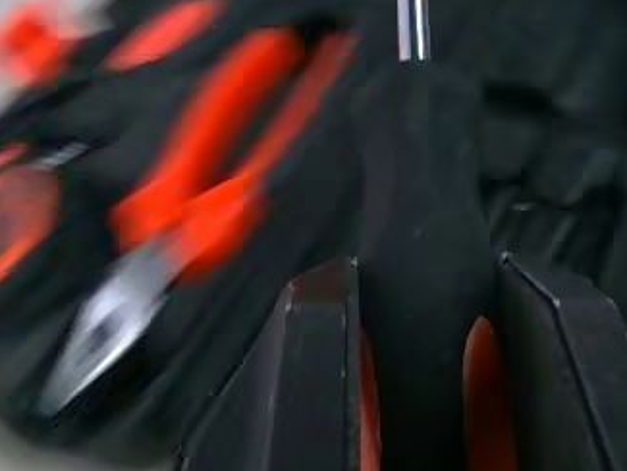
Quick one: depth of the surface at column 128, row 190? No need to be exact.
The camera is 23cm from the surface at column 128, row 190.
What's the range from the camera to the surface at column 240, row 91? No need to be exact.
Around 24cm.
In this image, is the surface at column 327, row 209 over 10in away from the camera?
No.
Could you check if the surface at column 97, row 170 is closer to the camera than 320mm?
Yes.
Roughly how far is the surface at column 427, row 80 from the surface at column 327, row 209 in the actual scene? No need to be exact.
roughly 8cm
